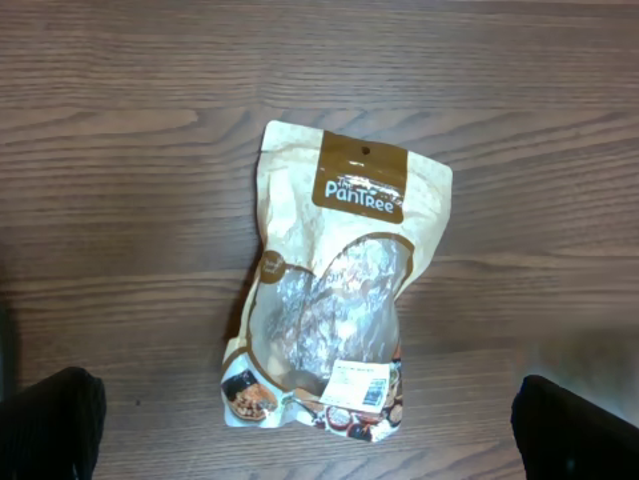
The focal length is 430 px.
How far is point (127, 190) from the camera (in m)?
0.32
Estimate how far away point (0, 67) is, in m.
0.31
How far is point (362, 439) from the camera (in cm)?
32.2
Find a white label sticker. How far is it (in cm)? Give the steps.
Pixel: (354, 392)
Edge pixels: (351, 408), (359, 363)
Apparent size = √((359 - 351)² + (408 - 363)²) = 46 px
True size ≈ 3.4 cm
Depth = focal length × true size / apparent size = 430 × 3.4 / 46 = 31.8 cm
